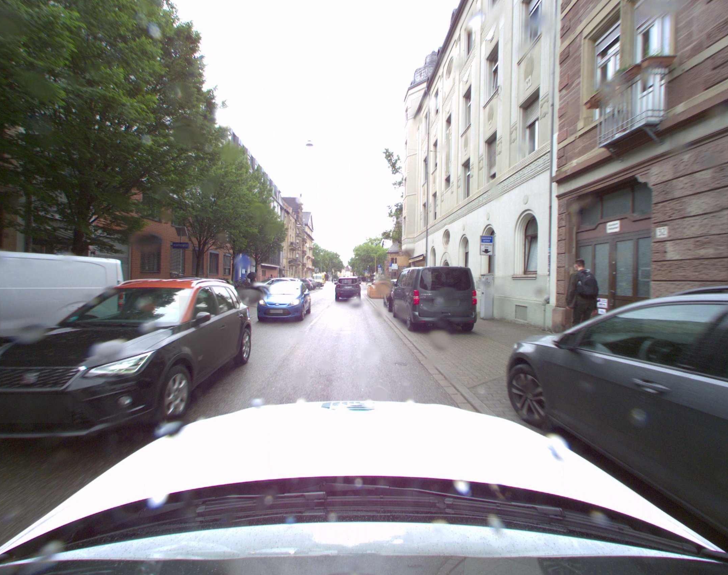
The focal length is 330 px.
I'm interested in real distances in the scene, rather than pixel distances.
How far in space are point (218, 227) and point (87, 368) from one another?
71.0 feet

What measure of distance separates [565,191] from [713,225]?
370 cm

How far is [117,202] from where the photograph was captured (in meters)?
10.3

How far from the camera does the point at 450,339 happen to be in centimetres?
812

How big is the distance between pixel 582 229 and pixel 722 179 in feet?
10.8

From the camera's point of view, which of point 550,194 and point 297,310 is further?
point 297,310

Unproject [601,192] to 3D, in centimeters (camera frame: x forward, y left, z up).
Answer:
(795, -549, 218)

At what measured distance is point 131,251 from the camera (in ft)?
66.4

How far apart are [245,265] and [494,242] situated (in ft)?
142

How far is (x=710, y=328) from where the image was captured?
78.3 inches

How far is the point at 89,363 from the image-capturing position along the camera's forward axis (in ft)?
8.98

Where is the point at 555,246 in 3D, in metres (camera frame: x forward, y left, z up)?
(9.28, -5.17, 1.11)

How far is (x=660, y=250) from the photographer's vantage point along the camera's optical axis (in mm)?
6233

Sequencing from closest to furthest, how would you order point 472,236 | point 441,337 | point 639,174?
1. point 639,174
2. point 441,337
3. point 472,236

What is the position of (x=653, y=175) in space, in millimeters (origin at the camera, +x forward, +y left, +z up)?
(6354, -5296, 2042)

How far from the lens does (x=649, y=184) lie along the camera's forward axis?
646 cm

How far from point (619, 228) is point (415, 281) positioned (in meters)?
4.65

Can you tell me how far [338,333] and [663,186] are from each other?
24.1 ft

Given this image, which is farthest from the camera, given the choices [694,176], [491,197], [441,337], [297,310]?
[491,197]

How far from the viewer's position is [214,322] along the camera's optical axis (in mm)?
4235

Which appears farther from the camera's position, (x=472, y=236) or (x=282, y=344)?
(x=472, y=236)

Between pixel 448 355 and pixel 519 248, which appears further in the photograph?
pixel 519 248

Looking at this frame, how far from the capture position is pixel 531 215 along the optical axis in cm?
1113
